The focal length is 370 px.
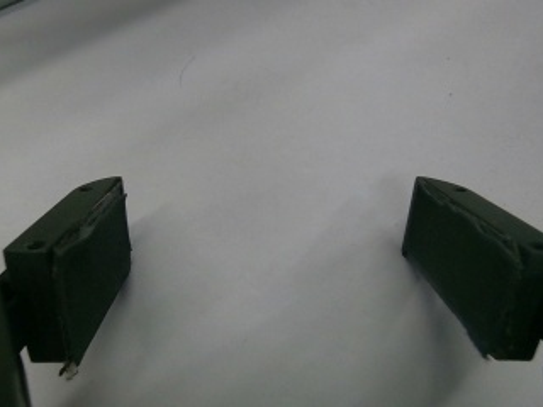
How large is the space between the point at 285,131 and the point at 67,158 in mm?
71

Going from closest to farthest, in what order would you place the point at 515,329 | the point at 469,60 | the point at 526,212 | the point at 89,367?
1. the point at 515,329
2. the point at 89,367
3. the point at 526,212
4. the point at 469,60

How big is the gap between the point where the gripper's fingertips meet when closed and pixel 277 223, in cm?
0.5

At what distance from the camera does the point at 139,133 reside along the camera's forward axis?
0.391 feet

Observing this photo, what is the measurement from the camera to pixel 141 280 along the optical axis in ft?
0.322

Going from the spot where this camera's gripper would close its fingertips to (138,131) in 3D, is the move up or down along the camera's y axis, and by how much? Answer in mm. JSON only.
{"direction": "up", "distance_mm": 26}

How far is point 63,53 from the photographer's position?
0.133 m

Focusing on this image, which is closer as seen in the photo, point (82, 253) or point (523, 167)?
point (82, 253)

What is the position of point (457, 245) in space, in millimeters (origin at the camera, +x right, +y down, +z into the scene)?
(36, 8, 74)

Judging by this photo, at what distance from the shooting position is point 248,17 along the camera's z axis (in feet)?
0.480

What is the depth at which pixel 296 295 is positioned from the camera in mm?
100

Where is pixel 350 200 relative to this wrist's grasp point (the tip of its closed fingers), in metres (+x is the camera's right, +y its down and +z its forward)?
(0.022, -0.003, 0.001)

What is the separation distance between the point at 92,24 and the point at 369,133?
0.114 meters

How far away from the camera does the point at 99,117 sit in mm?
121

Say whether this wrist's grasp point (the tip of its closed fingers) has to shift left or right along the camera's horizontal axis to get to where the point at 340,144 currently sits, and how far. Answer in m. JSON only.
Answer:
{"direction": "right", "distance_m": 0.021}

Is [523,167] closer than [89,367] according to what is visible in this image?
No

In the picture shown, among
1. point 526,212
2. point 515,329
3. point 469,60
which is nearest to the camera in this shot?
point 515,329

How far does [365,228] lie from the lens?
0.360 ft

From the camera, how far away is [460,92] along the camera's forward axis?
0.135 m

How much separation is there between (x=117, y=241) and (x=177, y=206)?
0.090ft

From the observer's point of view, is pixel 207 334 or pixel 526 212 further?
pixel 526 212

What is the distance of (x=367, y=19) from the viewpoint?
0.150m

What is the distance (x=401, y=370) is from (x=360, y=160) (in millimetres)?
61

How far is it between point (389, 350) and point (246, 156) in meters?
0.068

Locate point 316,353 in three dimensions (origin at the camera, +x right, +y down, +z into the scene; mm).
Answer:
(11, 38, 94)

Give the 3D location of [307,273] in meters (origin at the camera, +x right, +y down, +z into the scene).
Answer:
(0.010, 0.019, 0.102)
